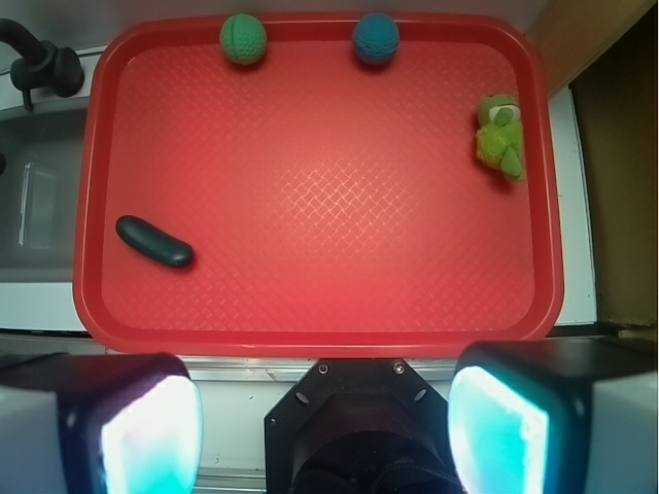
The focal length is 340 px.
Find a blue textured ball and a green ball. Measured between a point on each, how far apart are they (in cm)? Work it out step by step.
Blue textured ball: pixel (376, 38), depth ≈ 29.1 cm
Green ball: pixel (244, 38), depth ≈ 29.9 cm
Offset in the image plane ≈ 11.8 cm
Depth offset = 29.9 - 29.1 = 0.8 cm
Straight-line distance = √(offset in the image plane² + depth offset²) = √(11.8² + 0.8²) = 11.8 cm
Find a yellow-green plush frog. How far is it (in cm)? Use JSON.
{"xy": [500, 133], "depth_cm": 27.5}
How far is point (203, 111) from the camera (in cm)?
31.8
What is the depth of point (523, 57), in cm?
30.1
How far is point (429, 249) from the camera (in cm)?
30.1
